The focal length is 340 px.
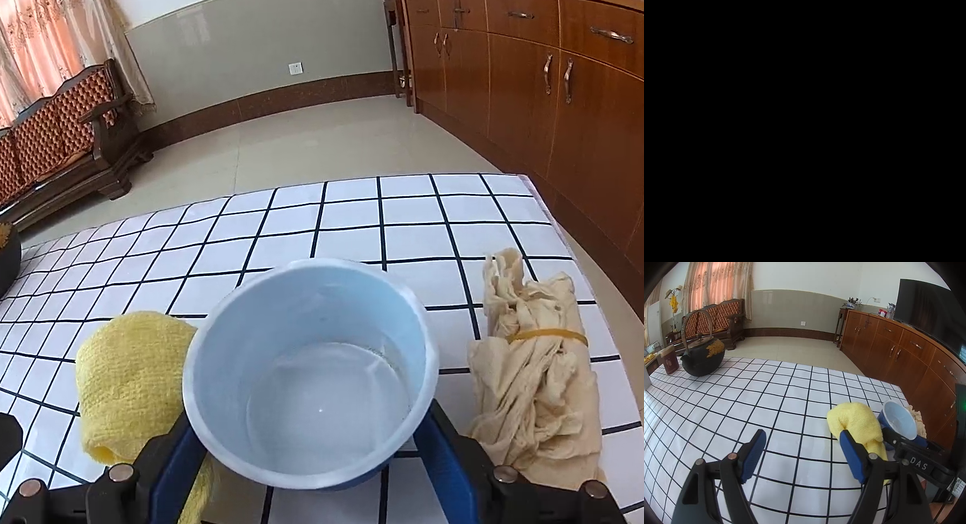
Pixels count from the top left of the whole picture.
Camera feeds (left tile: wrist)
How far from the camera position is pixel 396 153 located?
1432 millimetres

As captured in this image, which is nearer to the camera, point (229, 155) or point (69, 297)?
point (69, 297)

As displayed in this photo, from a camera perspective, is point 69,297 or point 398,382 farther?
point 69,297

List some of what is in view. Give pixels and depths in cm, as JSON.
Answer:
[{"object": "blue cup", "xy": [313, 371], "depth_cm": 13.0}, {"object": "yellow cloth", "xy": [128, 376], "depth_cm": 10.3}, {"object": "checked tablecloth", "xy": [363, 220], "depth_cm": 24.2}]

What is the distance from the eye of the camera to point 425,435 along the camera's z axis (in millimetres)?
90

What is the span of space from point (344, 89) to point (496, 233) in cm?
234.4

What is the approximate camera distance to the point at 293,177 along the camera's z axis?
1378mm

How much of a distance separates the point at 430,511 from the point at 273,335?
9.1 cm

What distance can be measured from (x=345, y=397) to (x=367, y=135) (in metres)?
1.684

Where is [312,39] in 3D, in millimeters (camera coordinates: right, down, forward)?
(-44, -1519, 1958)

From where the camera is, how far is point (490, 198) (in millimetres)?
239

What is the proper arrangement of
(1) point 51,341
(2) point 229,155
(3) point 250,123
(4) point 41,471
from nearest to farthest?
(4) point 41,471 → (1) point 51,341 → (2) point 229,155 → (3) point 250,123

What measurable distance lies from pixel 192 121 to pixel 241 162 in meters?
0.930

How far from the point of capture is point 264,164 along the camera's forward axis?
1552mm

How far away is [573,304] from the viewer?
0.111 m

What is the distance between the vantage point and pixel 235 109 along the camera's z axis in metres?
2.189

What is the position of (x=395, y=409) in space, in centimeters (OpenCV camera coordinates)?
(2.7, 5.2, 11.2)

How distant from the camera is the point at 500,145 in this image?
1.139m
